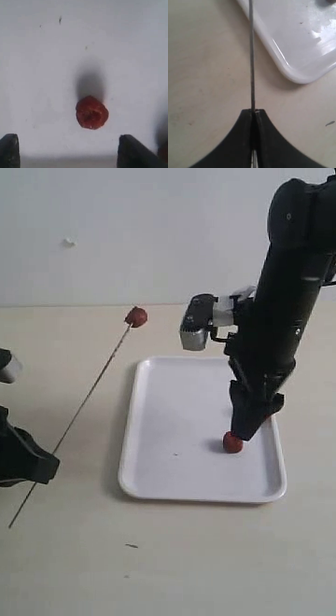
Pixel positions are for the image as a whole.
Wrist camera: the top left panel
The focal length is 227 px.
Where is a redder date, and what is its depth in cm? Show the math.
Position in the image: (92, 112)
Endpoints: (78, 101), (102, 125)
Apparent size = sqrt((102 - 78)^2 + (125 - 101)^2) = 34 px
Real size ≈ 2.5 cm
Depth = focal length * real size / apparent size = 227 * 2.5 / 34 = 16.7 cm
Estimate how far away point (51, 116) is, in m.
0.19
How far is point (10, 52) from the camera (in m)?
0.18
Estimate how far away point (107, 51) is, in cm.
17.4
